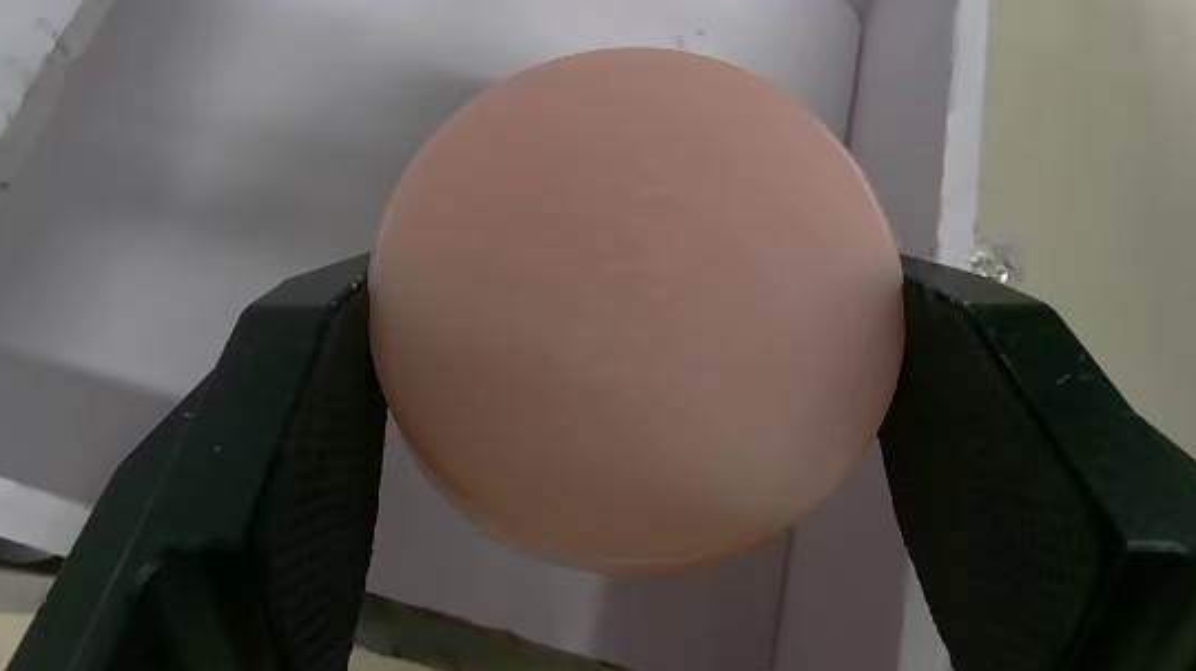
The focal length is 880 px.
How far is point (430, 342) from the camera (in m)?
0.086
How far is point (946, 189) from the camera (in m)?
0.120
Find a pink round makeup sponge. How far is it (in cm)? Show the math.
Position in the image: (638, 273)
Edge pixels: (519, 76), (752, 544)
Apparent size = √((752 − 519)² + (544 − 76)²) = 523 px
True size ≈ 5.3 cm
Depth = focal length × true size ÷ apparent size = 880 × 5.3 ÷ 523 = 8.9 cm
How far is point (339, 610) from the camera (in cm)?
7.9
